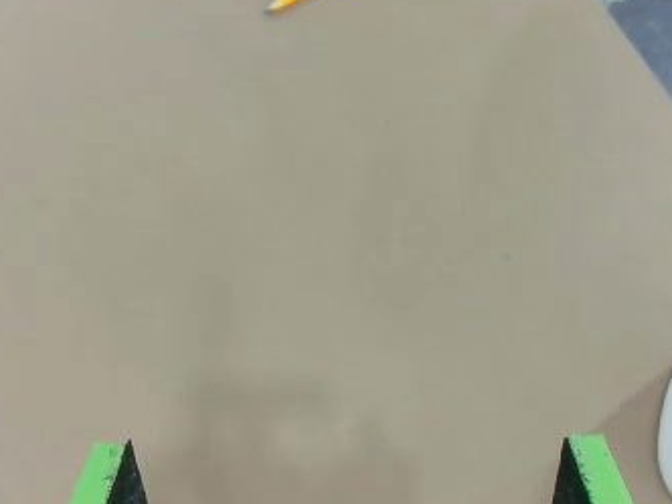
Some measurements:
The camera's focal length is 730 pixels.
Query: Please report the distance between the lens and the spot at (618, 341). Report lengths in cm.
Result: About 49.6cm.
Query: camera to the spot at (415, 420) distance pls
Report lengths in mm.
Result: Somewhere near 467mm.
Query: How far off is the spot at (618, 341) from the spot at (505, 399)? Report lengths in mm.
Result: Somewhere around 97mm.
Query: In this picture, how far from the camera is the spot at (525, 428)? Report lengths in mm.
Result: It's 473mm away.
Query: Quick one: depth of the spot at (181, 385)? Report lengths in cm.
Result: The camera is 45.7cm from the spot at (181, 385).
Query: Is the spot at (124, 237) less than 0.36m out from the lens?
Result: No.
